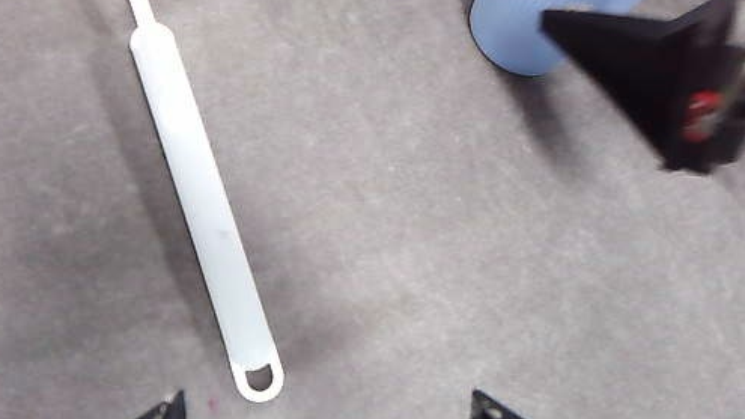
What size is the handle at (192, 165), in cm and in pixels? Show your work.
Real size ≈ 17.1 cm
Edges: (148, 23), (266, 400)
Size in pixels = √((266 − 148)² + (400 − 23)²) = 395 px
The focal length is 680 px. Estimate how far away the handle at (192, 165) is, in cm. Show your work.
Distance from the camera = focal length × real size / size in pixels = 680 × 17.1 / 395 = 29.4 cm
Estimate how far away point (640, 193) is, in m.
0.347
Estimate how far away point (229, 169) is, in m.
0.301
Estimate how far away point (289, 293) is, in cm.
28.8
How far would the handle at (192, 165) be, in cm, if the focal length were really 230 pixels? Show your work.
Distance from the camera = focal length × real size / size in pixels = 230 × 17.1 / 395 = 10.0 cm
